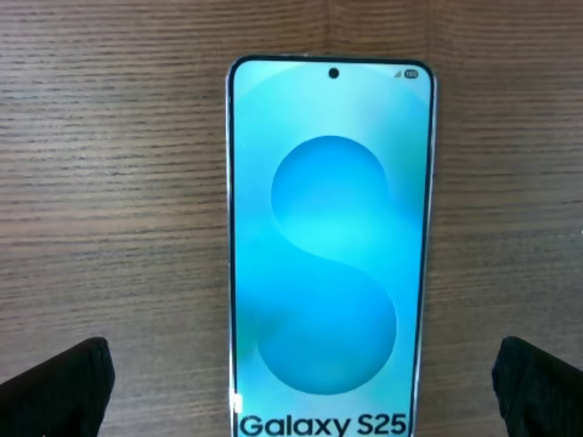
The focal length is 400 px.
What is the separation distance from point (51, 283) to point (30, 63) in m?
0.076

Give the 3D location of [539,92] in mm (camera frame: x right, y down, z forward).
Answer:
(92, -47, 141)

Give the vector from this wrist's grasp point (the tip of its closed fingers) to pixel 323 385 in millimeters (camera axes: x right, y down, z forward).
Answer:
(9, 28, 50)

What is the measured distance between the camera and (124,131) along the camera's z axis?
13.8cm

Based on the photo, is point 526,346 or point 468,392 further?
point 468,392

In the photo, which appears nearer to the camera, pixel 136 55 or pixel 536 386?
pixel 536 386

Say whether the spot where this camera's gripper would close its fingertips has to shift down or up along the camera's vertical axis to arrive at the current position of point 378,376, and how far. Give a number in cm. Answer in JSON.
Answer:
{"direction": "down", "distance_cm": 2.5}

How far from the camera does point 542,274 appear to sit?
151mm

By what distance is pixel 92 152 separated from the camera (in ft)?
0.456

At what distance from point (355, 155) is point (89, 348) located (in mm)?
95

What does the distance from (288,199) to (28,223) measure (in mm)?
93

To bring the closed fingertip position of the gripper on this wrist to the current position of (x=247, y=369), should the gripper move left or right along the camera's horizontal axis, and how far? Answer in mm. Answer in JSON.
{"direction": "left", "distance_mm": 19}

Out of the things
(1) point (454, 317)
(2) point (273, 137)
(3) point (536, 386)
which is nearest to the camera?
(3) point (536, 386)

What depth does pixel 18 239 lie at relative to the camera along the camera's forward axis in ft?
0.467

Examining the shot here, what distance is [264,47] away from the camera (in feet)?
0.445

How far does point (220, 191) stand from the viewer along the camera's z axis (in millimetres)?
142

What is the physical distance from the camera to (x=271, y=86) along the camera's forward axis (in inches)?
5.11

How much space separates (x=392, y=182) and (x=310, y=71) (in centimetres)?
4.7

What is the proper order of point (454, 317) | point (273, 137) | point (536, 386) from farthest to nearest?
1. point (454, 317)
2. point (273, 137)
3. point (536, 386)

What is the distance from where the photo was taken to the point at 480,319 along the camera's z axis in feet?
0.502

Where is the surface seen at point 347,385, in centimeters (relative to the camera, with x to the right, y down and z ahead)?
(2.1, 6.2, 14.6)

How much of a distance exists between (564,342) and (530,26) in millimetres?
125

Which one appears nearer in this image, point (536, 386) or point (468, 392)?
point (536, 386)

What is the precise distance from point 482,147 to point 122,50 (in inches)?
5.20

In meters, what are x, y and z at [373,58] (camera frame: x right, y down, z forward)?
(0.028, -0.054, 0.132)

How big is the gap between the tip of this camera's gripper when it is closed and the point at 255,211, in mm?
56

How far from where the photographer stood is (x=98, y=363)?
3.59 inches
